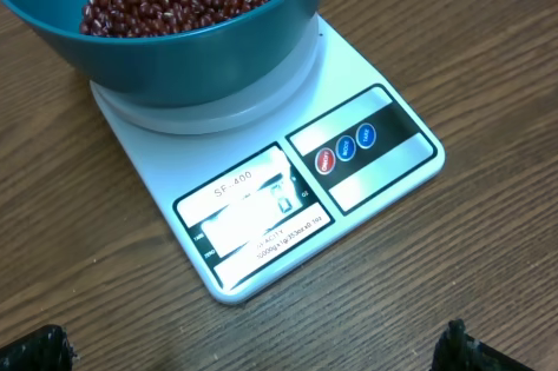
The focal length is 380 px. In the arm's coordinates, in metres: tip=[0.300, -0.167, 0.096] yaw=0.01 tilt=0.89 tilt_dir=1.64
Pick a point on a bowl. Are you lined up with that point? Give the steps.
Bowl: at (186, 68)
Spot straight below the gripper: (269, 369)
Gap right in the picture ≈ -0.031 m
Gap up in the picture ≈ 0.111 m
Picture right, in the arm's axes = (cos(yaw), sin(yaw)) = (cos(0.01), sin(0.01)) = (1.000, 0.010)
Picture up, in the arm's axes = (-sin(yaw), cos(yaw)) = (-0.010, 1.000)
Move = gap right · picture right + gap up · picture up = -0.031 · (1.000, 0.010) + 0.111 · (-0.010, 1.000) = (-0.032, 0.111) m
Goal = tip + move = (0.300, -0.167) + (-0.032, 0.111) = (0.268, -0.056) m
Distance to move = √((-0.032)² + 0.111²) = 0.116 m
Lined up (within 0.02 m)? 0.116 ≥ 0.02, so no
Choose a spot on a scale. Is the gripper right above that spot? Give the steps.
Scale: at (273, 165)
Spot straight below the gripper: (269, 369)
Gap right in the picture ≈ 0.003 m
Gap up in the picture ≈ 0.103 m
Picture right, in the arm's axes = (cos(yaw), sin(yaw)) = (cos(0.01), sin(0.01)) = (1.000, 0.010)
Picture up, in the arm's axes = (-sin(yaw), cos(yaw)) = (-0.010, 1.000)
Move = gap right · picture right + gap up · picture up = 0.003 · (1.000, 0.010) + 0.103 · (-0.010, 1.000) = (0.002, 0.103) m
Goal = tip + move = (0.300, -0.167) + (0.002, 0.103) = (0.302, -0.064) m
Distance to move = √(0.002² + 0.103²) = 0.103 m
Lined up (within 0.02 m)? 0.103 ≥ 0.02, so no
